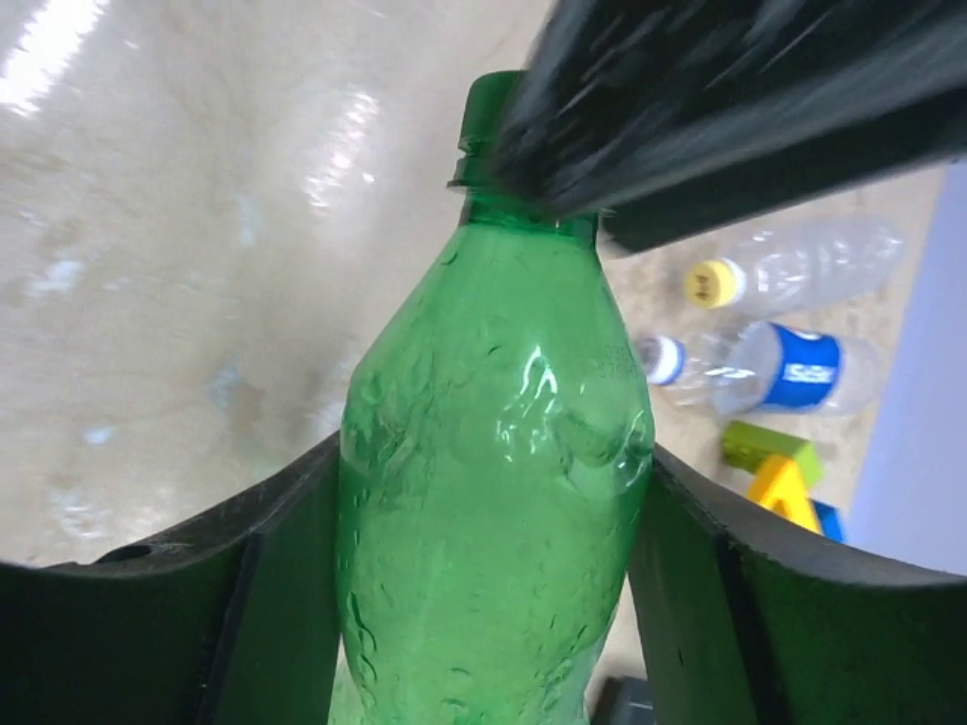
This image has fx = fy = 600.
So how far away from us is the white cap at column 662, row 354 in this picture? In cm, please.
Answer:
Roughly 35.9cm.
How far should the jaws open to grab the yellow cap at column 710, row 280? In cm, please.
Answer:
I'd say 3.1cm.
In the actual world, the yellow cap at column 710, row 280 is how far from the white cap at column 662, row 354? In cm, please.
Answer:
Straight line: 5.5cm.
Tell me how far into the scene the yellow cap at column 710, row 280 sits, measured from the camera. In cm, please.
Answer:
36.4cm or so.
